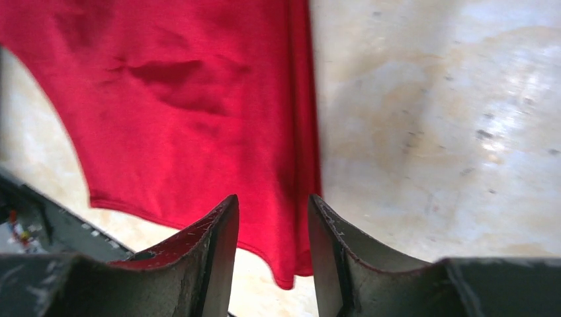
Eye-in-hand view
With a tolerance of 3 cm, is the gripper pointed at the cloth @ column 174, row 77? Yes or no?
Answer: No
How far to go forward till I'm level with the cloth? I need it in centimeters.
Answer: 7.6 cm
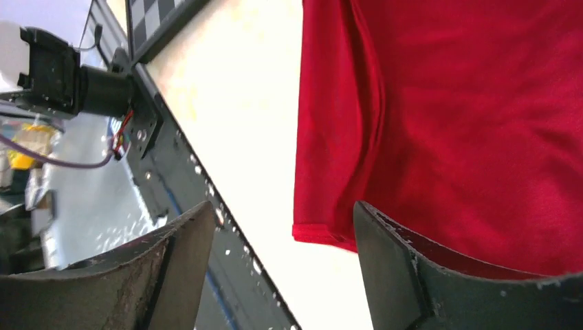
How far to go forward till I'm level with the cloth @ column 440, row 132? I need it in centimeters.
Answer: 4.0 cm
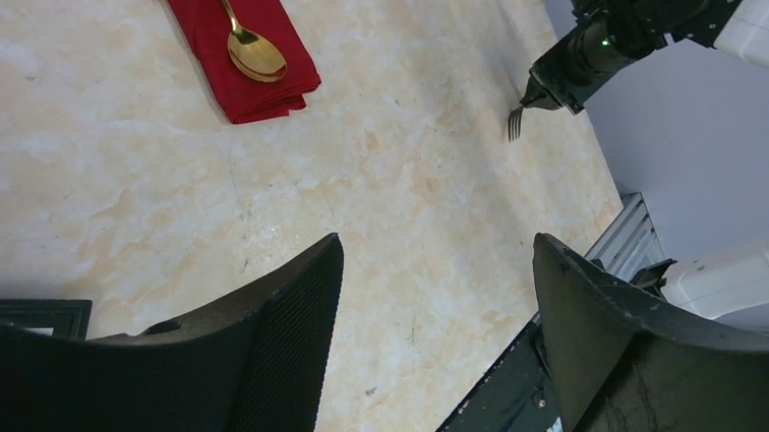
How far to go forward till I'm level with the red cloth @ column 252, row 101? I need it in centimeters.
Answer: 19.2 cm
